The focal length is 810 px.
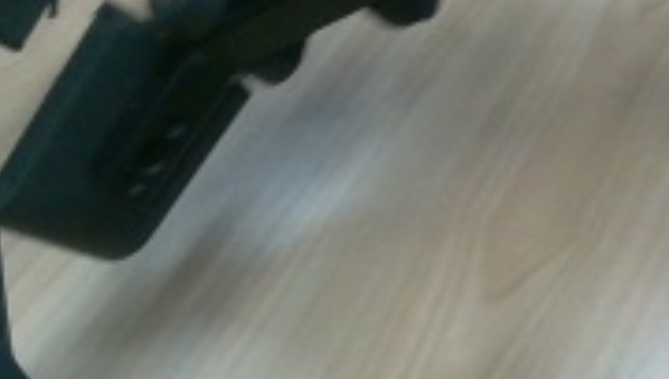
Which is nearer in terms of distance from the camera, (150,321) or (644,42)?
(150,321)

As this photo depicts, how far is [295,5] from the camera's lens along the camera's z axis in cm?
10.1

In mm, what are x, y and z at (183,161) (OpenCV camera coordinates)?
(-23, -4, 123)

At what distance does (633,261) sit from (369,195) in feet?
0.250

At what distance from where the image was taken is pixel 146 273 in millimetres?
227

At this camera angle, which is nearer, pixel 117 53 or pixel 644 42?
pixel 117 53

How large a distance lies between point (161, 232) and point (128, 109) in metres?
0.124

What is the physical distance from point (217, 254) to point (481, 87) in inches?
3.99

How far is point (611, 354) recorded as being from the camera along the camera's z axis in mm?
209

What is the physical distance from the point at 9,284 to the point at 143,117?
134 millimetres

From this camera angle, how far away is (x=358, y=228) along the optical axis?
234mm

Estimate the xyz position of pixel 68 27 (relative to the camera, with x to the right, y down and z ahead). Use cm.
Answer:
(-9.5, -5.7, 28.7)

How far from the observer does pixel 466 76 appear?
0.874 ft

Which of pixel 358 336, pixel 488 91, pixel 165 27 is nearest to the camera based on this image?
pixel 165 27

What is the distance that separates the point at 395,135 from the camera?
0.253m

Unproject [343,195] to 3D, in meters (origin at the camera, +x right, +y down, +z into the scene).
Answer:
(0.003, 0.002, 0.240)

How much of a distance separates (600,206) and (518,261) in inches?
1.23

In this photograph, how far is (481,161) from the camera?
24.6 centimetres

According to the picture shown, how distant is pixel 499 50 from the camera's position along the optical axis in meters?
0.273

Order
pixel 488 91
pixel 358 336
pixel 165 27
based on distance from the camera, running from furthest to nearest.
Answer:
pixel 488 91
pixel 358 336
pixel 165 27

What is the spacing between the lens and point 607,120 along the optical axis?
254 millimetres

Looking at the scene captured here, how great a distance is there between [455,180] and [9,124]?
14.4 cm
